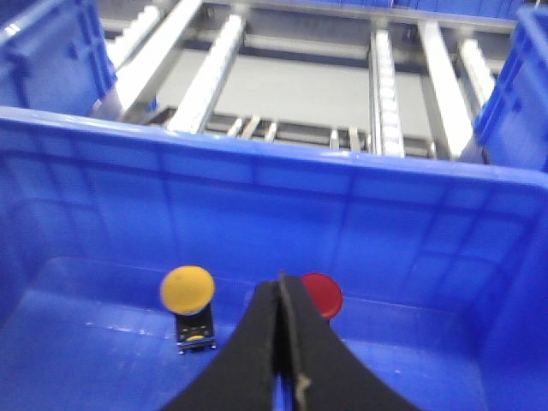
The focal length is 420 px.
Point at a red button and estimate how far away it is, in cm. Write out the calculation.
Pixel: (326, 293)
Edges: (314, 272), (336, 312)
Span in pixels = sqrt((336 - 314)^2 + (312 - 272)^2) = 46 px
Real span ≈ 3.3 cm
Distance from the camera = focal length * real span / span in pixels = 420 * 3.3 / 46 = 30.1 cm
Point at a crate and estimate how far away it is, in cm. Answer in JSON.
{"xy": [56, 66], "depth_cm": 46.2}
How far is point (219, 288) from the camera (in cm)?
37.9
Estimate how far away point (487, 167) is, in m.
0.273
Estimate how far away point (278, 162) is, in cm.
27.9
